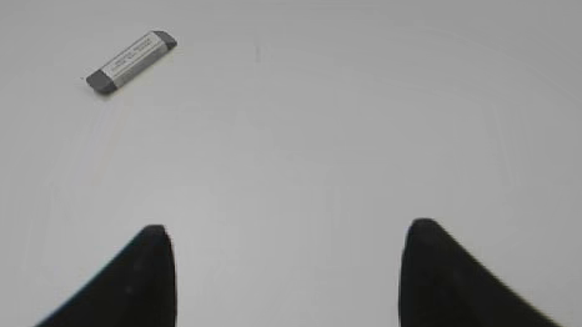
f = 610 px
Question: is the small white-grey waste paper at <156, 44> left of the jaws
Write 1 for yes and 0 for no.
Answer: 1

Question: What's the forward offset of the small white-grey waste paper at <156, 44> from the fingertips along the tool axis?
Answer: ~309 mm.

